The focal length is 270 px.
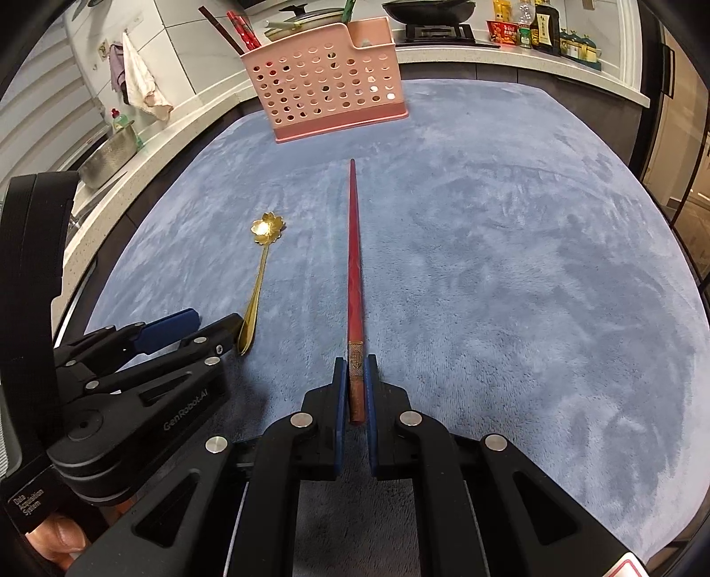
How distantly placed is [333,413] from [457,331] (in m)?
0.084

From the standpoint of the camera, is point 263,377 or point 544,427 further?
point 263,377

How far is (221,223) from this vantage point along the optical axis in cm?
24.6

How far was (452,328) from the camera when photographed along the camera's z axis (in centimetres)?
13.8

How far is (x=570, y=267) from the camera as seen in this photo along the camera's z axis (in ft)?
0.449

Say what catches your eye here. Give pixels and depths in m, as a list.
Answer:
- pink perforated basket (328,84): 0.254 m
- spoon (262,275): 0.191 m
- red chopstick (353,257): 0.174 m

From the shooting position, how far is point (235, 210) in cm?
25.4

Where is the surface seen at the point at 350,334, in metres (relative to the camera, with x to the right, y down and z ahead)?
(-0.003, 0.018, 0.140)

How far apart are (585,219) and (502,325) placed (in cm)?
12.7

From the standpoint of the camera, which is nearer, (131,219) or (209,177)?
(209,177)

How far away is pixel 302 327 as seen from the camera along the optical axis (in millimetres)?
160

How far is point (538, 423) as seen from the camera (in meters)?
0.099

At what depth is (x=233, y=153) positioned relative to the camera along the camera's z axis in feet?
1.183

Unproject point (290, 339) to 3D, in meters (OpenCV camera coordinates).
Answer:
(-0.039, 0.024, 0.157)

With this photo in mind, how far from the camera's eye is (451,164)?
0.216 m

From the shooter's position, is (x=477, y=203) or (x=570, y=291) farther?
(x=477, y=203)

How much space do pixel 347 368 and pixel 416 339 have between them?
0.040 m

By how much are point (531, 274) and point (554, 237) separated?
0.141ft
